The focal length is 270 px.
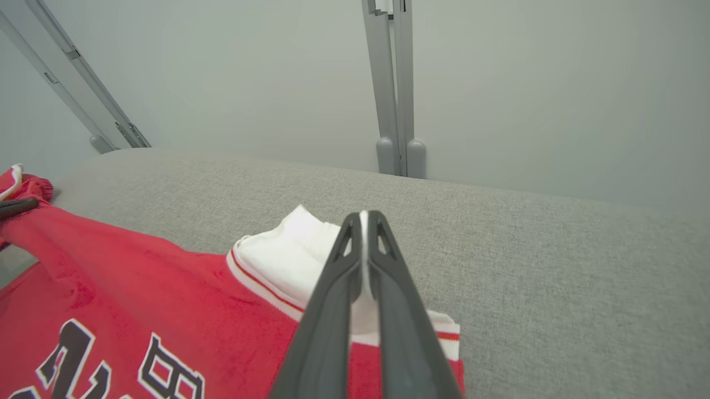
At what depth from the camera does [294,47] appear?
1.682ft

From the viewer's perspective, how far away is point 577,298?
191mm

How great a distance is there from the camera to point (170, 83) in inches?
27.09

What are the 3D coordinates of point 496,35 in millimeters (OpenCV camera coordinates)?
(204, -237, 390)

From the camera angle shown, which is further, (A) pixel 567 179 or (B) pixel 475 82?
(A) pixel 567 179

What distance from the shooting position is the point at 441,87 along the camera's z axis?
1.532 ft

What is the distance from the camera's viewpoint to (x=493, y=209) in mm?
267

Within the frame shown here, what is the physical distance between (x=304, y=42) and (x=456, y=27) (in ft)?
0.864

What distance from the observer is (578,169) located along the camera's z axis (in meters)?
0.476

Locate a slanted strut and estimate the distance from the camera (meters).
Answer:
(99, 88), 0.801 meters

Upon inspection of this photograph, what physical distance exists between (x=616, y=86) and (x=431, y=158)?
0.981 feet

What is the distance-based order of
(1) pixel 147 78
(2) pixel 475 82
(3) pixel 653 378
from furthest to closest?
(1) pixel 147 78, (2) pixel 475 82, (3) pixel 653 378

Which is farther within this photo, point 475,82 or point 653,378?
point 475,82

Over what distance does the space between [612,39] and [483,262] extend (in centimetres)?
37.2

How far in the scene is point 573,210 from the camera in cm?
25.7

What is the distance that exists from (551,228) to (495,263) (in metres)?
0.071

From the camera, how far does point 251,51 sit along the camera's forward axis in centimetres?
54.8

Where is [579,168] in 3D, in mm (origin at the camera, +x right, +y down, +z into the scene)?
(394, -54, 474)
